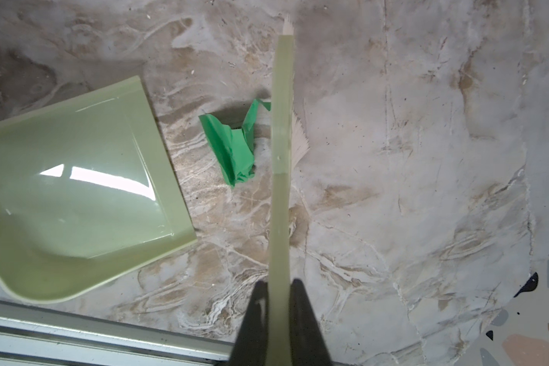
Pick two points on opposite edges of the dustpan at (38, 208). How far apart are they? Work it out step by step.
True size ~ 12.2 cm
Edge pixels: (9, 119), (68, 298)
Size in the image = sqrt((68 - 9)**2 + (298 - 119)**2) = 188 px
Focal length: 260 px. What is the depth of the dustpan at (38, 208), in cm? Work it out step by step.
Depth = focal length * true size / size in the image = 260 * 12.2 / 188 = 16.9 cm
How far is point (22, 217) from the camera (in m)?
0.179
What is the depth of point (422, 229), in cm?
27.7
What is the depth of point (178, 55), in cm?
17.8
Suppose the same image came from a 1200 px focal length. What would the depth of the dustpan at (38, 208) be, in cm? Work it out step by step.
Depth = focal length * true size / size in the image = 1200 * 12.2 / 188 = 77.9 cm
